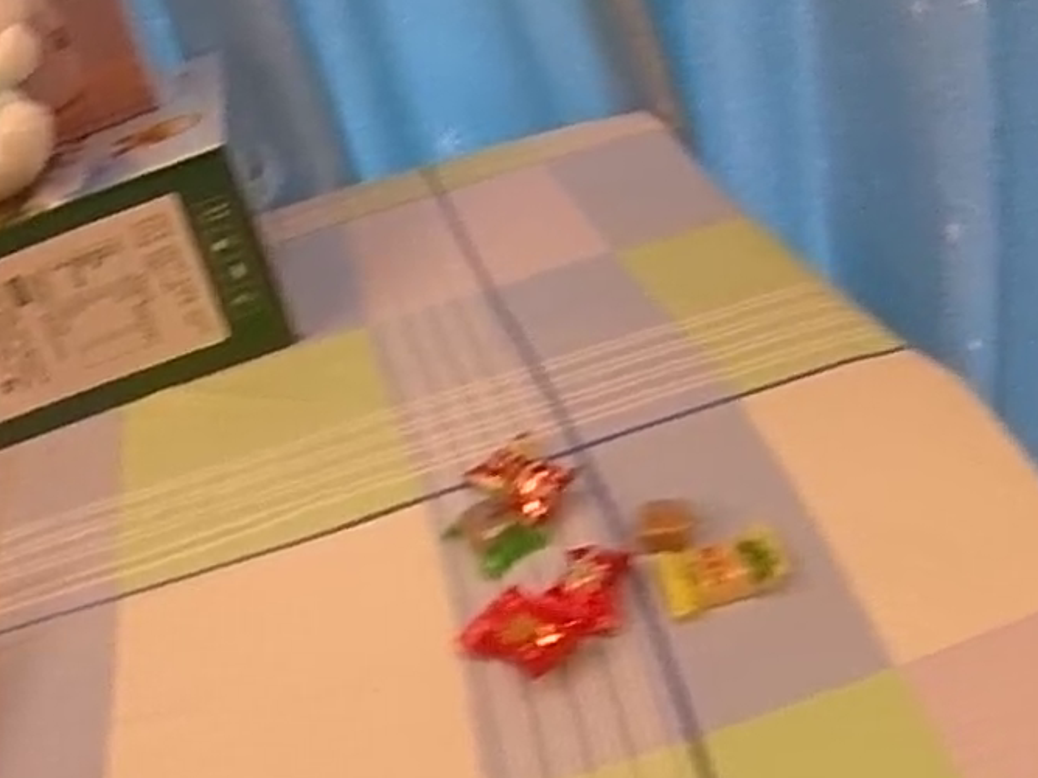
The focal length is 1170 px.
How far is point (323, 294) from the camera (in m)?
0.70
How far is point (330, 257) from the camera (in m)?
0.74
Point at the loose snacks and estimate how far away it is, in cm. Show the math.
Location: (581, 576)
Edge pixels: (484, 660), (628, 563)
Size in pixels = √((628 - 484)² + (660 - 563)²) = 174 px
True size ≈ 6.6 cm
Distance from the camera = focal length · true size / size in pixels = 1170 · 6.6 / 174 = 44.4 cm
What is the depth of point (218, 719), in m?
0.45
